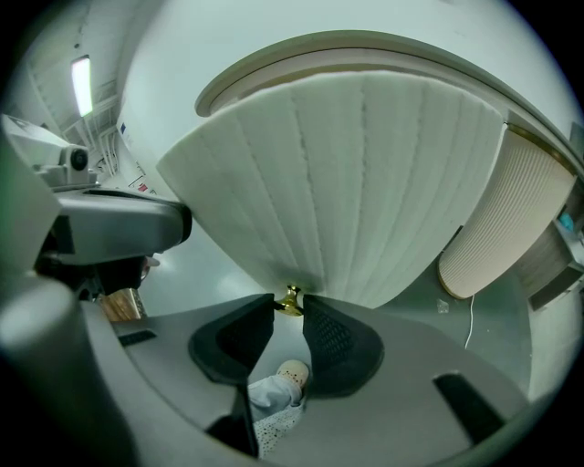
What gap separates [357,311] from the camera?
0.242 ft

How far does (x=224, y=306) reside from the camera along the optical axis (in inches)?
2.94

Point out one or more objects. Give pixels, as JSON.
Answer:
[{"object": "small brass knob", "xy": [289, 301]}]

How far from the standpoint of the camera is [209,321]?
0.058 metres

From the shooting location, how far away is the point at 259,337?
9.1cm

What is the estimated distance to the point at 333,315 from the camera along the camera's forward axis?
73mm

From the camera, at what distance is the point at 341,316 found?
7.0 cm
